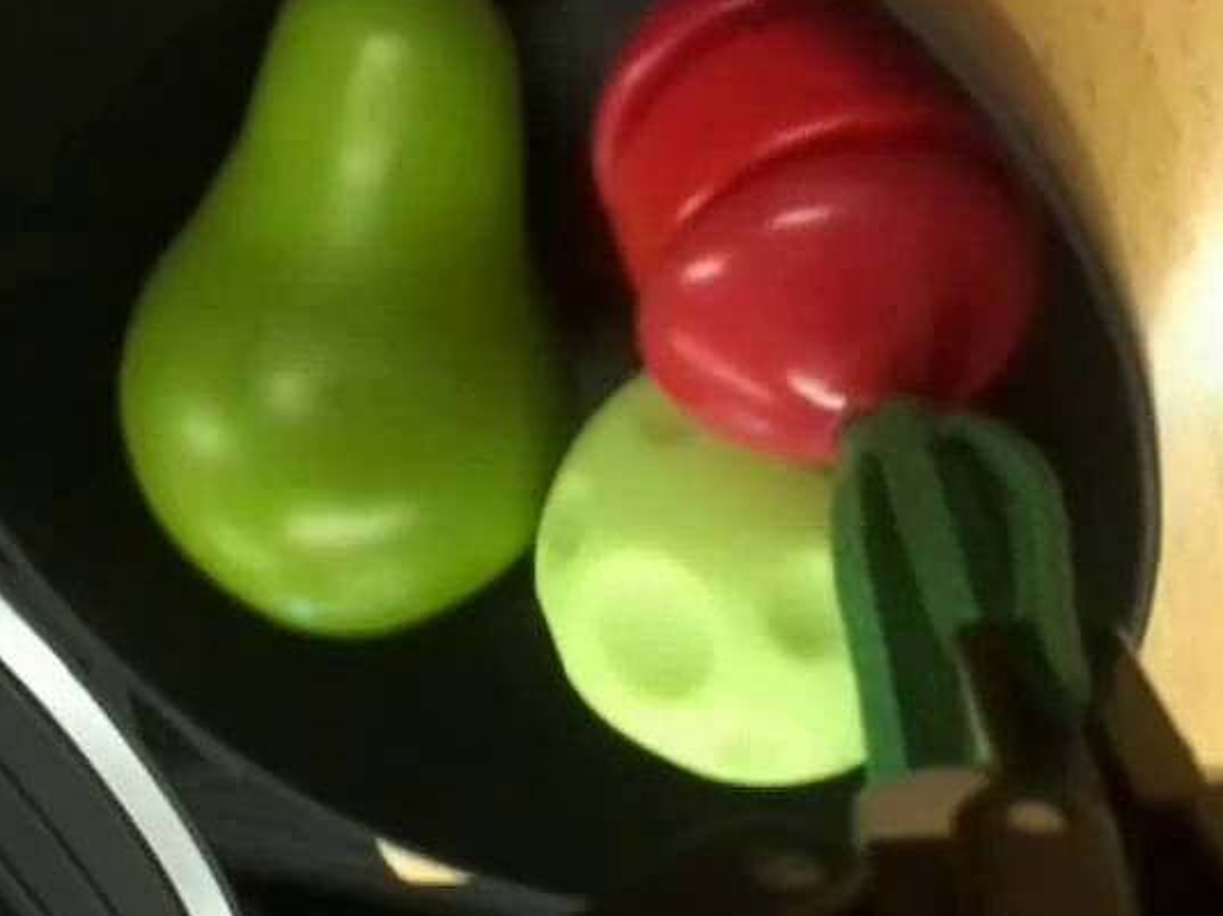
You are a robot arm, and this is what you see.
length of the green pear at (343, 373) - 0.08 m
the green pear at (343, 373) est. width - 0.05 m
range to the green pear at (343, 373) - 0.22 m
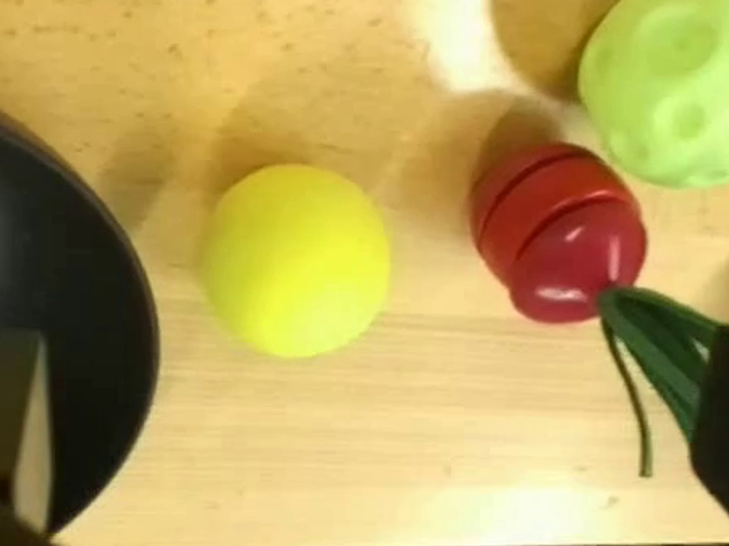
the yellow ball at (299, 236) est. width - 0.06 m
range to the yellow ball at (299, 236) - 0.34 m
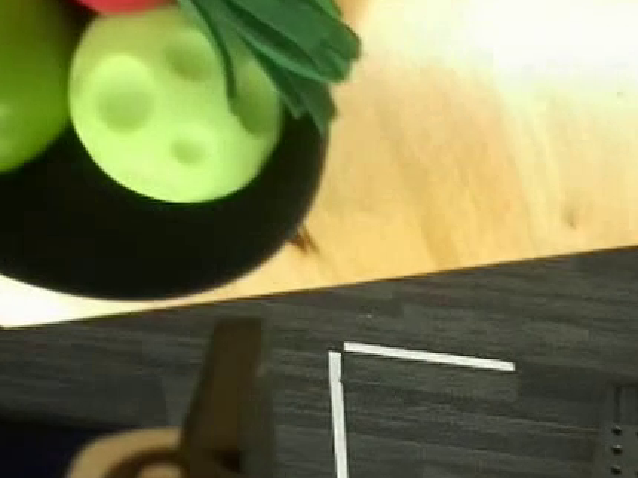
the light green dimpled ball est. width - 0.06 m
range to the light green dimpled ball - 0.31 m
